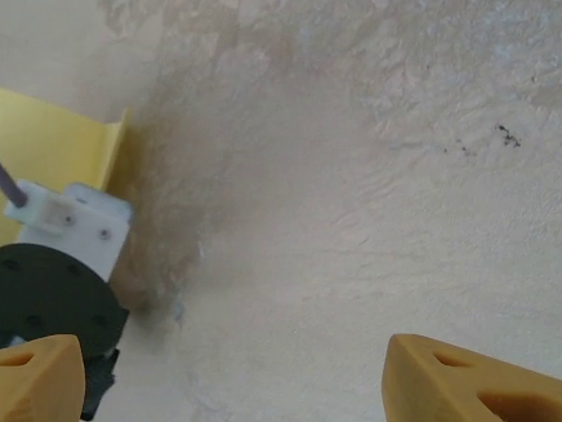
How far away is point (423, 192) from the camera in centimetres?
23.5

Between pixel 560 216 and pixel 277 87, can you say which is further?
pixel 277 87

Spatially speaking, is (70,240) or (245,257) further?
(245,257)

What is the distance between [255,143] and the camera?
0.965 feet

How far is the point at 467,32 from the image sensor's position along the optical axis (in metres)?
0.225

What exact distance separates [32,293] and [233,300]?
140 millimetres

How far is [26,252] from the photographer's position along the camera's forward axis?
0.191 metres

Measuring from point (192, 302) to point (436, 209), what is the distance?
0.534 ft

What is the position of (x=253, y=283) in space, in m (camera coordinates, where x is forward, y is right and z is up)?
(0.291, -0.016, -0.040)

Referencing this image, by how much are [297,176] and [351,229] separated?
0.043 metres

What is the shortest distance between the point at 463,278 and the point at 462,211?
2.8 centimetres

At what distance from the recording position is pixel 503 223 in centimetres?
21.5

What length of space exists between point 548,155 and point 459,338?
0.082 m

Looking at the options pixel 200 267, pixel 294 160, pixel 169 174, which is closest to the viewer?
pixel 294 160

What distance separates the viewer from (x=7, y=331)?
0.154 m

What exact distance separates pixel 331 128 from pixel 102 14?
252 millimetres

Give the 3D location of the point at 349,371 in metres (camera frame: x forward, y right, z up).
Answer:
(0.253, 0.032, -0.076)

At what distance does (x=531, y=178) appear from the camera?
20.9cm

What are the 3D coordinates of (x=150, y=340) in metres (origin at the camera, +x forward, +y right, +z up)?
(0.342, -0.089, -0.087)

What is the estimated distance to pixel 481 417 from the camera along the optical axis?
69mm

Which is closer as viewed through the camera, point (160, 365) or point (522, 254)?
point (522, 254)

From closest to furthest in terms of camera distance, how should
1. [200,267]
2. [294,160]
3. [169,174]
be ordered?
[294,160]
[200,267]
[169,174]

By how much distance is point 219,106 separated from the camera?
31.4cm
